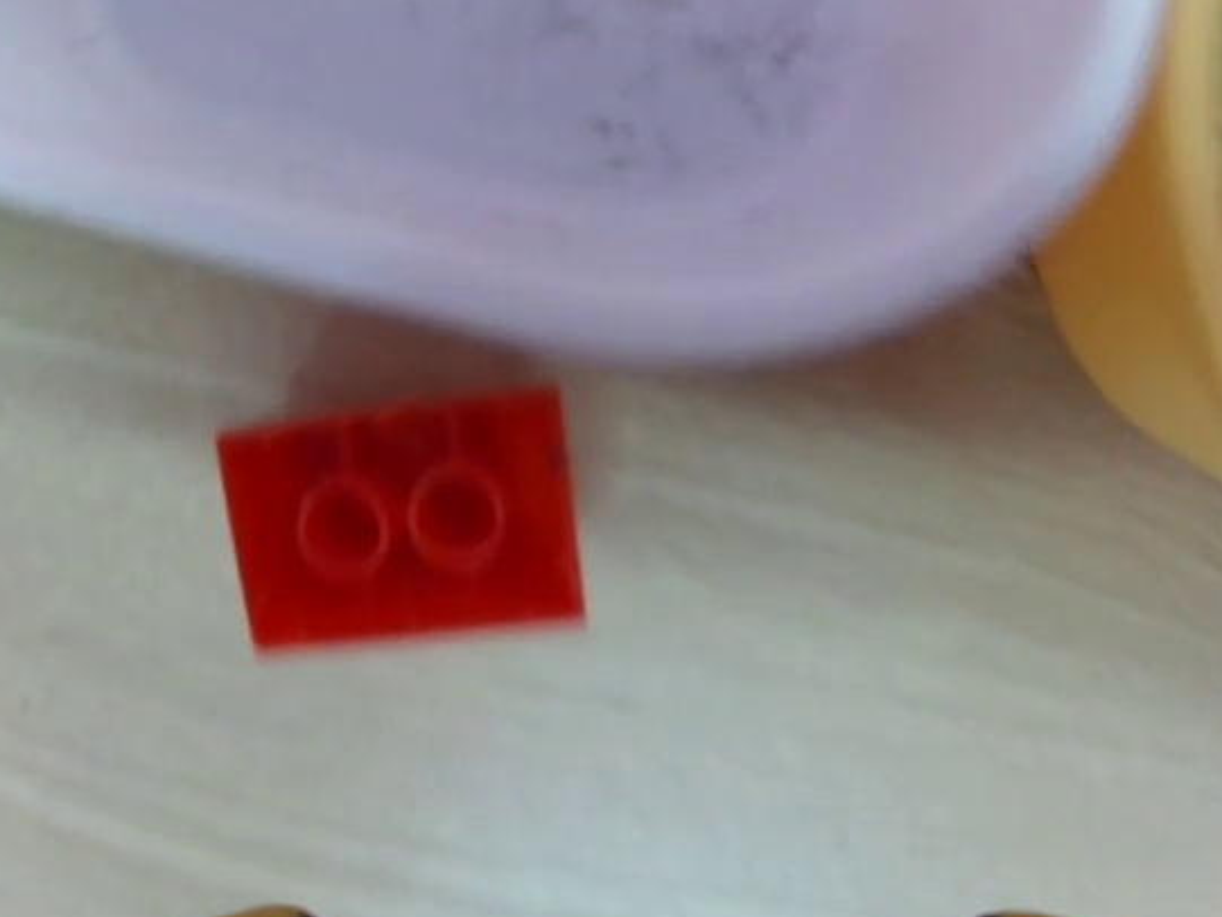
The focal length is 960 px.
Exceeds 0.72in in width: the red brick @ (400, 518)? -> yes
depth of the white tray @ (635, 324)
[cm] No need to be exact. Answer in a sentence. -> The white tray @ (635, 324) lies at roughly 8cm from the camera.
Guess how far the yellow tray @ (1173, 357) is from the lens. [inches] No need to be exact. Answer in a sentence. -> Seen from the camera, the yellow tray @ (1173, 357) lies at a depth of 4in.
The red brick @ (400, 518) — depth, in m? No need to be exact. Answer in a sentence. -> From where the picture was taken, the red brick @ (400, 518) is about 0.12m away.
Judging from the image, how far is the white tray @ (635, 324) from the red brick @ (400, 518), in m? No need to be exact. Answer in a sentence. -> In the real scene, the white tray @ (635, 324) and the red brick @ (400, 518) are separated by 0.06m, point to point.
